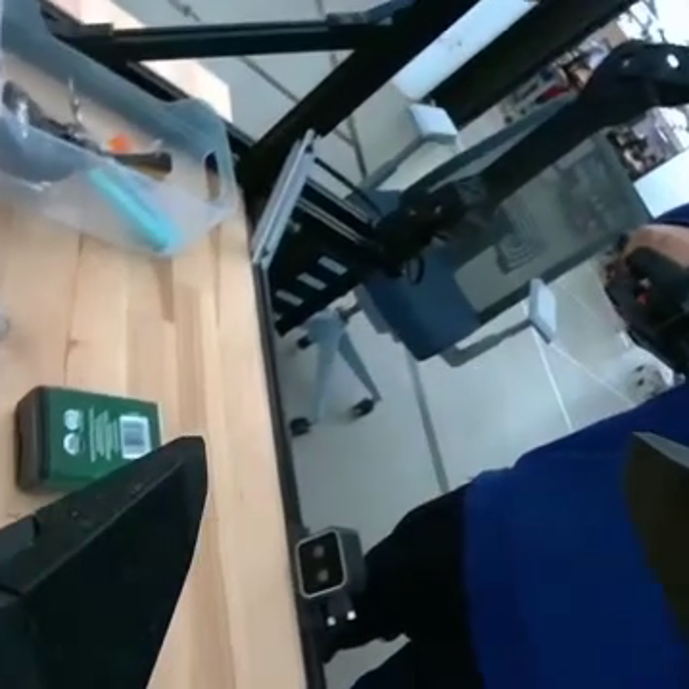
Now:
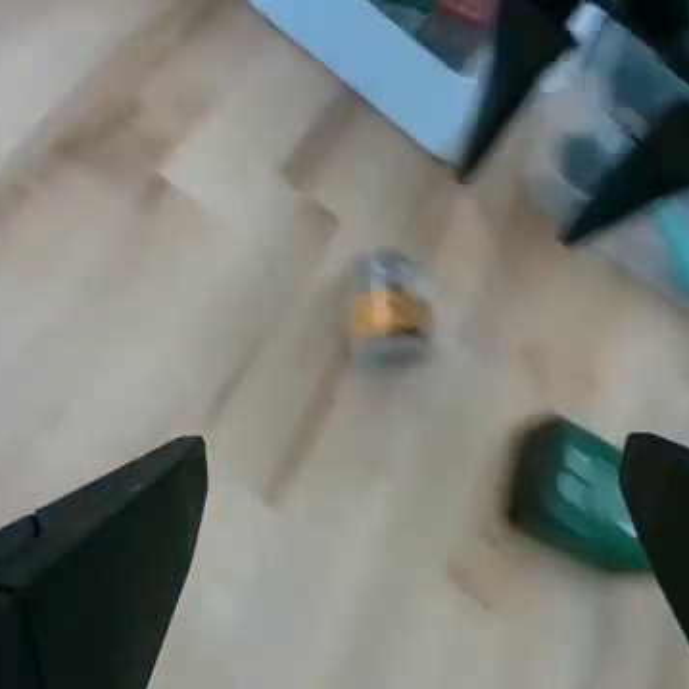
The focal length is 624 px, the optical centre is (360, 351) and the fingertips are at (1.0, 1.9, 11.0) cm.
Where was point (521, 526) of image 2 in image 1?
[28, 491]
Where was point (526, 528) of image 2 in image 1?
[32, 491]
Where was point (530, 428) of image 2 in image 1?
[23, 403]
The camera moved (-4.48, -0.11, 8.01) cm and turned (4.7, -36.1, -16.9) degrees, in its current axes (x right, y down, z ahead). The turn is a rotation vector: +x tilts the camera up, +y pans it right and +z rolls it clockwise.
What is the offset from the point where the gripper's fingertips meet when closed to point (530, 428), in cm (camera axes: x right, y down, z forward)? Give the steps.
Same point in image 1: (23, 403)
Lens distortion: small
Without the rotation = (23, 403) rotated by (-4.7, 36.1, 16.9) degrees = (431, 413)
Disparity in x = 431 − 530 = -99 px
Pixels from centre = 431 − 360 = 71 px
Depth = (focal length × move right − pixels from centre × move ahead) ÷ disparity = (624 × (-4.48) − 71 × 8.01) ÷ (-99) = (-2795.52 − 568.71) ÷ (-99) = -3364.23 ÷ (-99) = 34.0 cm
Right of the camera = (x − centre x) × depth ÷ focal length = (530 − 360) × 34.0 ÷ 624 = 9.3 cm
Down from the camera = (y − centre y) × depth ÷ focal length = (428 − 351) × 34.0 ÷ 624 = 4.2 cm
From the fingertips = (right, down, depth) − fingertips = (9.3, 4.2, 34.0) − (1.0, 1.9, 11.0) = (8.3, 2.3, 23.0) cm
Between the fingers? no
